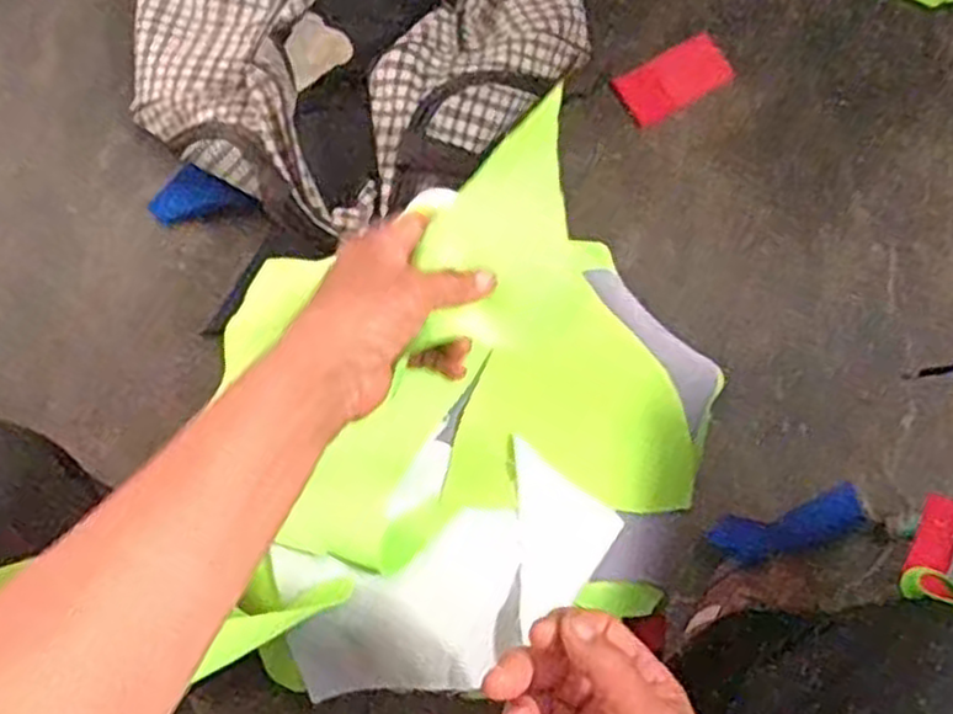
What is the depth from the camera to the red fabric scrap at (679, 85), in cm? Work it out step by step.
Edge pixels: (624, 106), (722, 52)
True size across the view ≈ 13.0 cm
Size in pixels = sqrt((722 - 624)^2 + (106 - 52)^2) = 112 px
Focal length ≈ 920 px
Depth = focal length * true size / size in pixels = 920 * 13.0 / 112 = 106.8 cm
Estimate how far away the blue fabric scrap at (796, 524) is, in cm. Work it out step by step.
Edge pixels: (715, 547), (863, 504)
True size across the view ≈ 14.4 cm
Size in pixels = sqrt((863 - 715)^2 + (547 - 504)^2) = 154 px
Depth = focal length * true size / size in pixels = 920 * 14.4 / 154 = 86.0 cm
